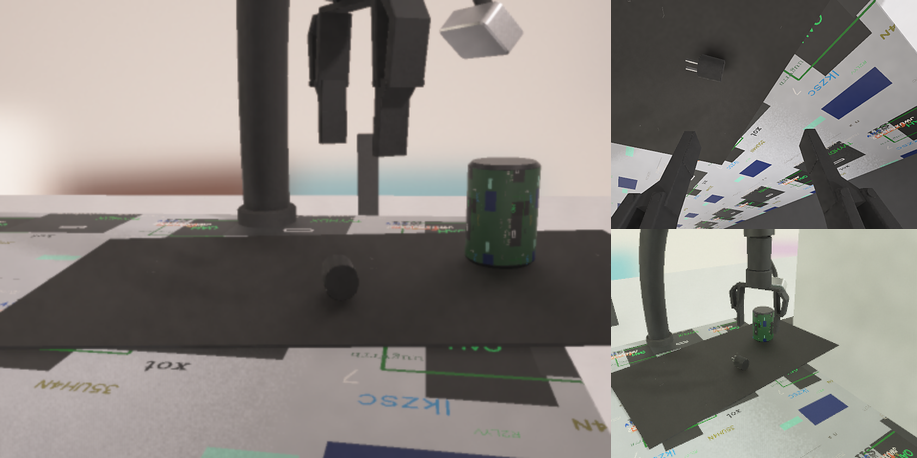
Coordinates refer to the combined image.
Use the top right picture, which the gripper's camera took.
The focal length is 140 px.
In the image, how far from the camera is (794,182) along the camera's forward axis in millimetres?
579

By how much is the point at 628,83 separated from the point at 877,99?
473 mm

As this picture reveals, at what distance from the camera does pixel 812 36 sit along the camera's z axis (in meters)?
0.212

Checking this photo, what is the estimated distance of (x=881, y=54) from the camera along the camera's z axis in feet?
0.797

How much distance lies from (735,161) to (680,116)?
0.749ft

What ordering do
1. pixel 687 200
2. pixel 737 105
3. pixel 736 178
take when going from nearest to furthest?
pixel 737 105
pixel 736 178
pixel 687 200

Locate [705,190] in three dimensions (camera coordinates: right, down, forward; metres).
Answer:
(-0.254, 0.324, 0.595)

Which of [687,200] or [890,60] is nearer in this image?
[890,60]

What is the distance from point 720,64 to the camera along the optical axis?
197 mm

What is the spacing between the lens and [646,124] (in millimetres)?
301

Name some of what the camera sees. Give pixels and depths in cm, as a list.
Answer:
- charger (708,67): 19.1 cm

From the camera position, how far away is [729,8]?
17.4 centimetres

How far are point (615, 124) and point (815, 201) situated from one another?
0.750 meters

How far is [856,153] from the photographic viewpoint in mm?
452

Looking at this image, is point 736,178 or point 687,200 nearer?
point 736,178

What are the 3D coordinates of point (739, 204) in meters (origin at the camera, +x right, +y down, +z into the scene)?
(-0.138, 0.462, 0.741)

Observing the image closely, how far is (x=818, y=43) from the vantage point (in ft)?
0.724

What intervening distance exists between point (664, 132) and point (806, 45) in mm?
355
